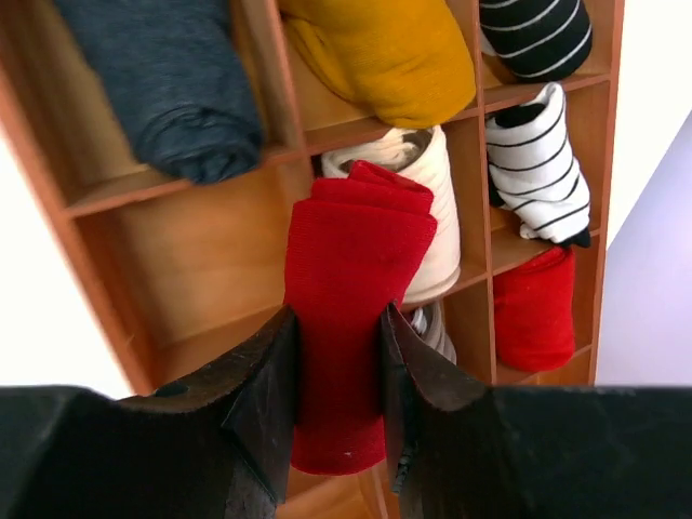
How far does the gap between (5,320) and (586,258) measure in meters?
0.301

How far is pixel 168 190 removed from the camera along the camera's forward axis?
0.144m

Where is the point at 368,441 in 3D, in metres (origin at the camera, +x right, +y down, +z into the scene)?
(0.004, 0.055, 0.125)

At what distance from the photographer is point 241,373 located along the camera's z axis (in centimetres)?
8.4

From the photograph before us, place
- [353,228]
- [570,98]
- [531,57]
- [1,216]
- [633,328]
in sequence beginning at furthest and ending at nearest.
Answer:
[633,328] → [570,98] → [531,57] → [1,216] → [353,228]

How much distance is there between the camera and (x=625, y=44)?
268 mm

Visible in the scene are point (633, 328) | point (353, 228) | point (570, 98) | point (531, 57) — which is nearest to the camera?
point (353, 228)

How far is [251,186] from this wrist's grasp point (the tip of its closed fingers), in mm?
81

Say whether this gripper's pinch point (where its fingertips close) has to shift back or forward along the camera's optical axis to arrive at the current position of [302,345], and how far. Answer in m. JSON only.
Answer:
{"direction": "back", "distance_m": 0.024}

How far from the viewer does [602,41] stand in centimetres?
20.6

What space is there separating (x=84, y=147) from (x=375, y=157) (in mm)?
114

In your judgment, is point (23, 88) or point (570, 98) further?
point (570, 98)

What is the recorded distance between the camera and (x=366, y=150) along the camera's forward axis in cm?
17.0

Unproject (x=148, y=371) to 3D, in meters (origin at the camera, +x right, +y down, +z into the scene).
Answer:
(-0.083, 0.046, 0.169)

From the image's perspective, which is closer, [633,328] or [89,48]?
[89,48]

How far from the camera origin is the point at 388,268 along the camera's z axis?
117 mm

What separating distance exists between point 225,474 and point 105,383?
175 mm

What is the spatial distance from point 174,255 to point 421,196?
12.6 cm

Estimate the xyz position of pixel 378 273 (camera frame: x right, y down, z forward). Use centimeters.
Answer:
(0.7, 0.4, 11.7)

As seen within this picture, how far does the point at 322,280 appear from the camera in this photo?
11.7cm

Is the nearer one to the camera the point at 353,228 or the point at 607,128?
the point at 353,228

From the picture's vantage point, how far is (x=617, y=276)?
354 mm

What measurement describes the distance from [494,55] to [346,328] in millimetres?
175

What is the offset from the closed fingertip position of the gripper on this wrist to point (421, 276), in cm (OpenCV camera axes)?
(3.6, -1.0, 5.0)

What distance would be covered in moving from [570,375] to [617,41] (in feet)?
0.715

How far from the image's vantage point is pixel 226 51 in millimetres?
138

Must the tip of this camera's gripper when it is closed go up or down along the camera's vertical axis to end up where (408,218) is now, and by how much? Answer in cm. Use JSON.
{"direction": "up", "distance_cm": 2.9}
